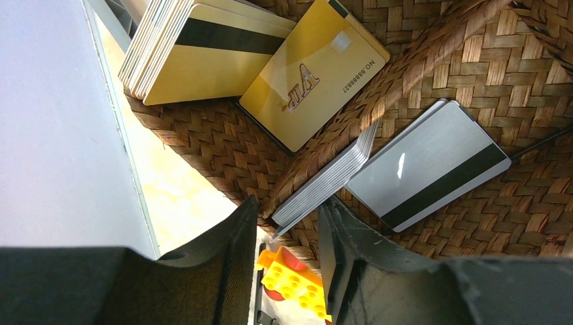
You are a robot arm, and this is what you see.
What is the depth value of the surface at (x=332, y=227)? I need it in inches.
Depth: 4.3 in.
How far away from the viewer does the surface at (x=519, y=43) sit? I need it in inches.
Somewhere near 5.8 in.
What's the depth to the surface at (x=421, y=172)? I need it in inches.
Looks like 7.5 in.
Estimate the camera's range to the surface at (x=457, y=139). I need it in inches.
The depth is 6.9 in.
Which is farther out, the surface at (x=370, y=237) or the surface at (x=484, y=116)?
the surface at (x=484, y=116)
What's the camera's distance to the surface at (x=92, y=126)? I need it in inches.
Its depth is about 10.7 in.
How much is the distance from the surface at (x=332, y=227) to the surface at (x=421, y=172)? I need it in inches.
~4.3 in
